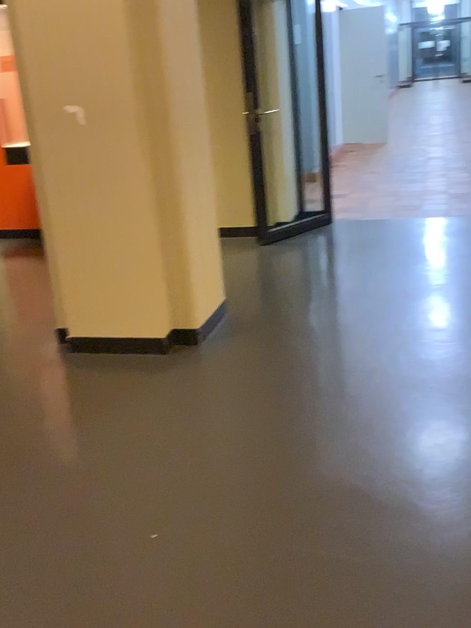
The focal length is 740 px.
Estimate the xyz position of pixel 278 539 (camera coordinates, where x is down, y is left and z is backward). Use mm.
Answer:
(693, -132, -2320)

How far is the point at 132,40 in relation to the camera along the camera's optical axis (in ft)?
11.2

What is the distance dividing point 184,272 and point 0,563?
1856mm

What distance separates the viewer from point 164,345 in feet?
12.9

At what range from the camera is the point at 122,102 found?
3475 millimetres

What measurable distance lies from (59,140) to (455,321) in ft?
7.36

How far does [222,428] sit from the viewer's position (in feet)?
9.96

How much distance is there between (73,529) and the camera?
8.08ft

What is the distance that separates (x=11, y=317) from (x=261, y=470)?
254 centimetres

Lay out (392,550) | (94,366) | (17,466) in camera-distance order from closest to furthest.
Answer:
(392,550) < (17,466) < (94,366)

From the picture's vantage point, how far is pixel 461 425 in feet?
9.41

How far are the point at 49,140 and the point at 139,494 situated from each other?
1890 millimetres

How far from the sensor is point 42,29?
135 inches

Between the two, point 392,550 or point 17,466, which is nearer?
point 392,550

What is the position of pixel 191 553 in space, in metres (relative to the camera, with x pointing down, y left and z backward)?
(0.72, 0.13, -2.30)

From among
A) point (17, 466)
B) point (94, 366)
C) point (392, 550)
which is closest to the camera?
point (392, 550)

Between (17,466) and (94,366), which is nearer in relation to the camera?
(17,466)

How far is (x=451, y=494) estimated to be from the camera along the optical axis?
2.45 m

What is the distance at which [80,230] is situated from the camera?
3.74 meters

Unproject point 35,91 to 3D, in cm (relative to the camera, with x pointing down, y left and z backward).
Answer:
(-108, 98, -358)

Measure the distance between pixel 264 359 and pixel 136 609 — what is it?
1.74 m

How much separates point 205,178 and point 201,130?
0.85 ft
